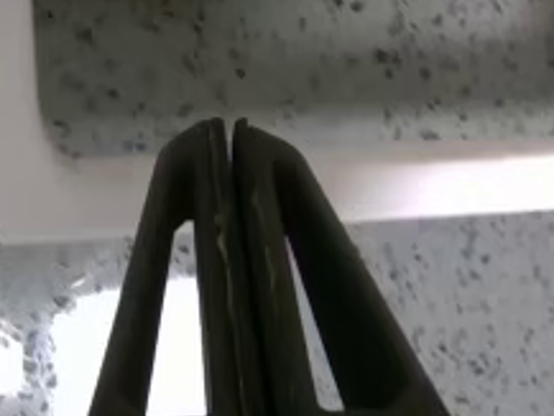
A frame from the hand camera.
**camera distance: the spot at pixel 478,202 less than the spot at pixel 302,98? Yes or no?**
yes

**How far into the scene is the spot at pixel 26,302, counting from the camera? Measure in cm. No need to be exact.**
18 centimetres

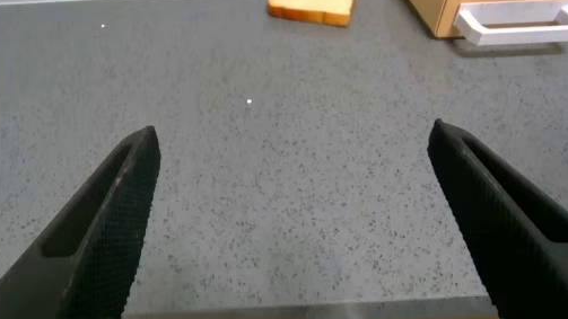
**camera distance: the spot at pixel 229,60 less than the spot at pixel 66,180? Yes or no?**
no

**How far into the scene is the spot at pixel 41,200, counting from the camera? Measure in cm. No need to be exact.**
32 centimetres

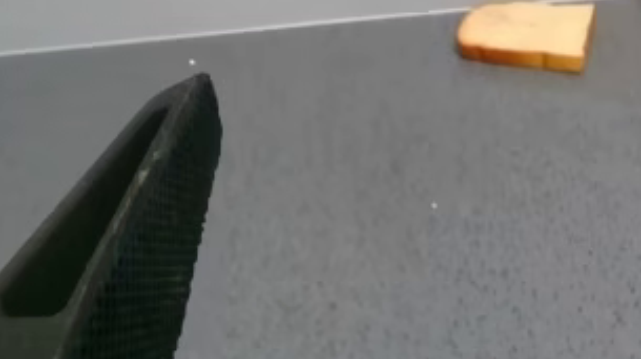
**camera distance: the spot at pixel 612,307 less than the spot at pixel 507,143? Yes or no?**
yes

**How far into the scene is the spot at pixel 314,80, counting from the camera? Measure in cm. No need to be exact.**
69 centimetres

